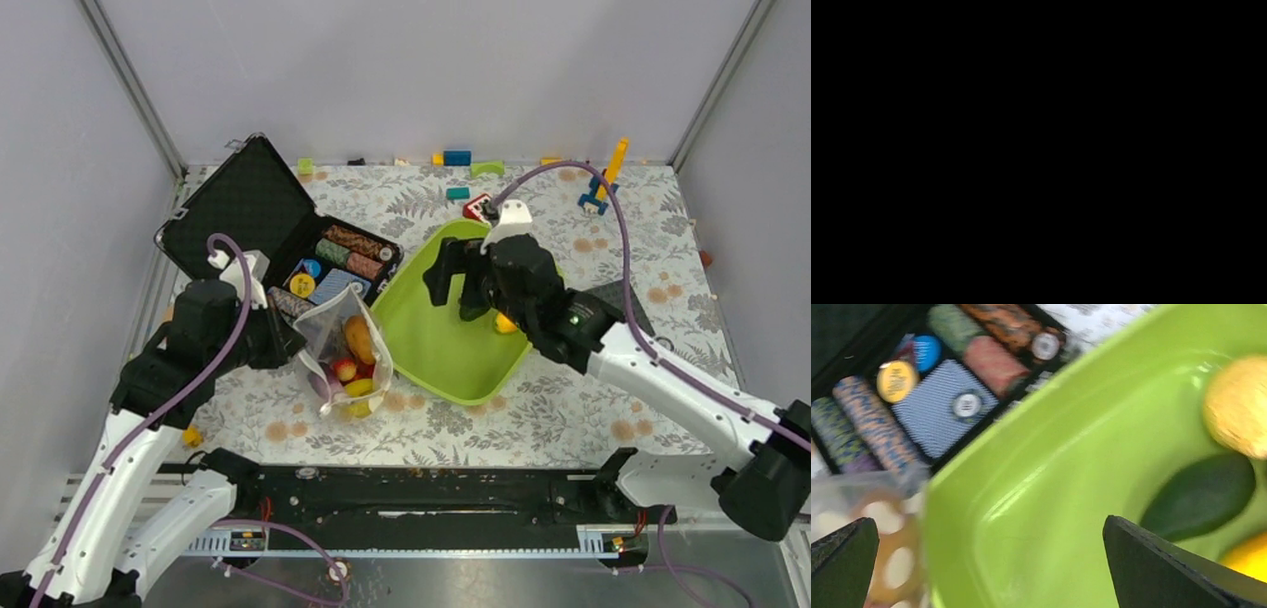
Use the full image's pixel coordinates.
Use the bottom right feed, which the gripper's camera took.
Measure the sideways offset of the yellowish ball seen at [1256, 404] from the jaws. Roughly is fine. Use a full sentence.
The lateral move that lines the hand up with the yellowish ball seen at [1256, 404] is 20 centimeters to the right.
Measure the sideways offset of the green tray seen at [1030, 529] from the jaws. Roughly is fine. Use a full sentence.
The lateral move that lines the hand up with the green tray seen at [1030, 529] is 4 centimeters to the right.
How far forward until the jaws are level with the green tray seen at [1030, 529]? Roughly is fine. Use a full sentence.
The along-axis distance from the fingertips to the green tray seen at [1030, 529] works out to 13 centimeters.
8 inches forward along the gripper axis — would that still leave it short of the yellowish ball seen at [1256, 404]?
No
